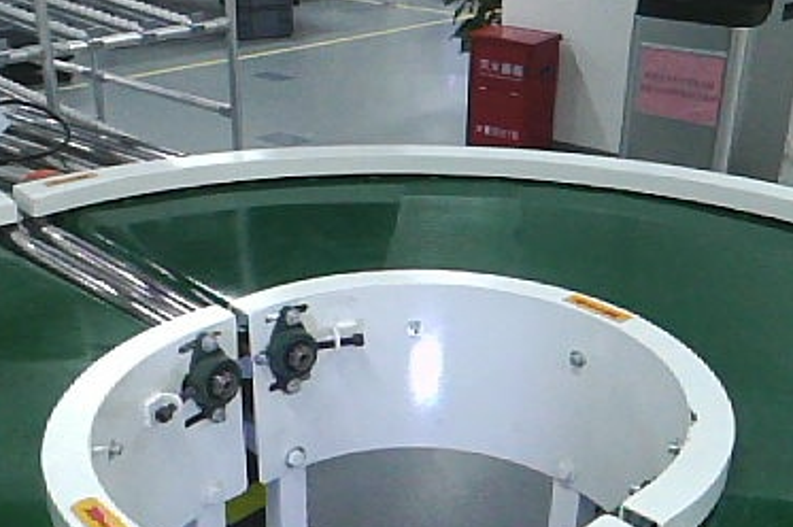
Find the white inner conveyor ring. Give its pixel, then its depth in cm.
(156, 440), 109.2 cm
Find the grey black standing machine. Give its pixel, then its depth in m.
(694, 105), 3.281 m
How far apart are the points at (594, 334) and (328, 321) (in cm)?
30.6
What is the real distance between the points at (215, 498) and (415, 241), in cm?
49.8
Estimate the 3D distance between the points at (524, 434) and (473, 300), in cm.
17.8
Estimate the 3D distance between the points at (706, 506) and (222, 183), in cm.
102.9
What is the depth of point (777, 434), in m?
1.012
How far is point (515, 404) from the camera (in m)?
1.259
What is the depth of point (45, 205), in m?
1.535
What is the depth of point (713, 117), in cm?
324.6
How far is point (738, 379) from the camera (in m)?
1.111
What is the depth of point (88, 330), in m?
1.197
